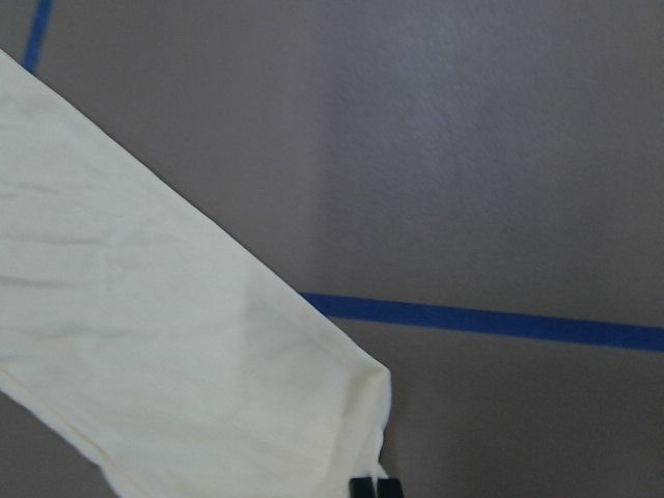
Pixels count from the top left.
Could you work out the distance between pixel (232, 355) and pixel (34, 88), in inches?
7.4 inches.
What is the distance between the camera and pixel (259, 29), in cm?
25.5 centimetres.
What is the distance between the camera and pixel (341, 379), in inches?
8.4 inches.
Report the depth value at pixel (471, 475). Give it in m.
0.199 metres.
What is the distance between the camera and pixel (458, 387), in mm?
207 millimetres.
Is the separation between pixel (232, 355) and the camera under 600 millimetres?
Yes.
